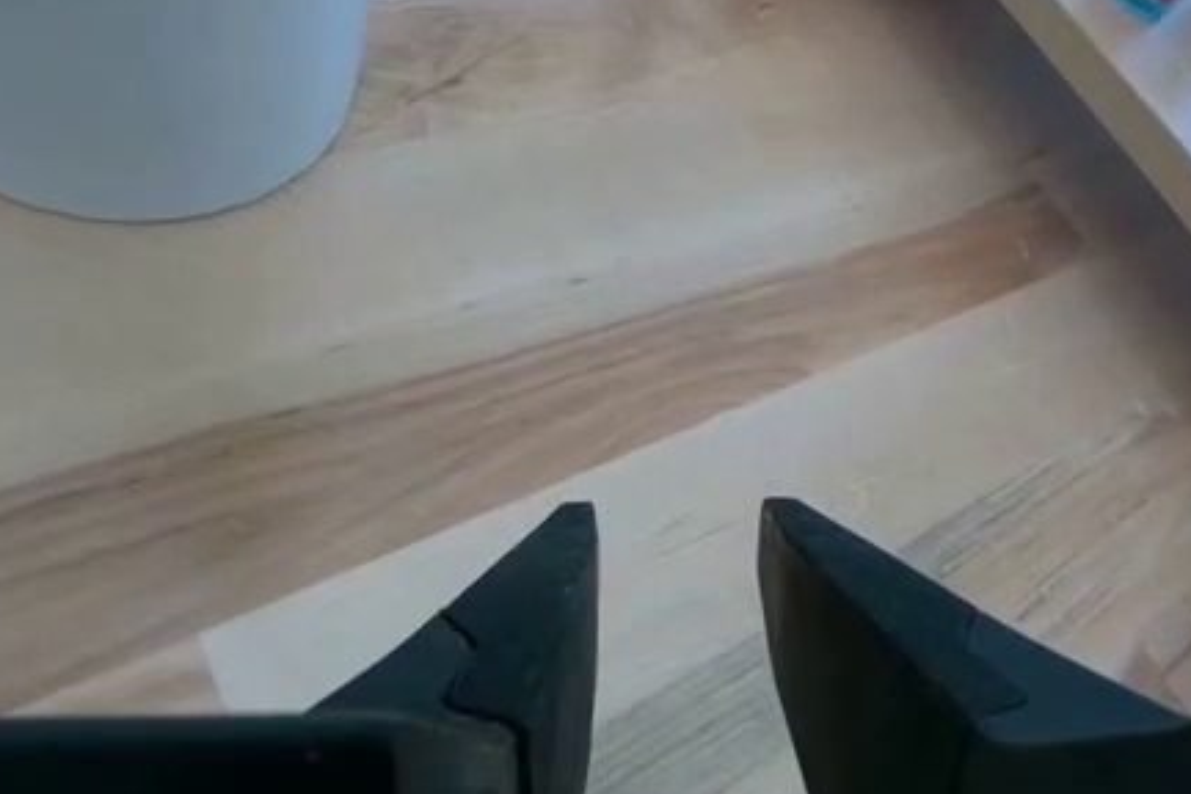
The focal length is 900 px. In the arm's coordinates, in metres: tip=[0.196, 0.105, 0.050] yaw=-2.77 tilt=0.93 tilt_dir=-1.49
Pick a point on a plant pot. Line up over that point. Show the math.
Plant pot: at (92, 20)
Where the gripper would land: (531, 653)
Offset right in the picture ≈ -0.085 m
Offset up in the picture ≈ 0.072 m
Picture right, in the arm's axes = (cos(yaw), sin(yaw)) = (cos(-2.77), sin(-2.77)) = (-0.932, -0.363)
Picture up, in the arm's axes = (-sin(yaw), cos(yaw)) = (0.363, -0.932)
Move = offset right · picture right + offset up · picture up = -0.085 · (-0.932, -0.363) + 0.072 · (0.363, -0.932) = (0.105, -0.036) m
Target = tip + move = (0.196, 0.105) + (0.105, -0.036) = (0.301, 0.069) m
Distance to move = √(0.105² + (-0.036)²) = 0.111 m
Lined up before the move (within 0.02 m)? 0.111 ≥ 0.02, so no
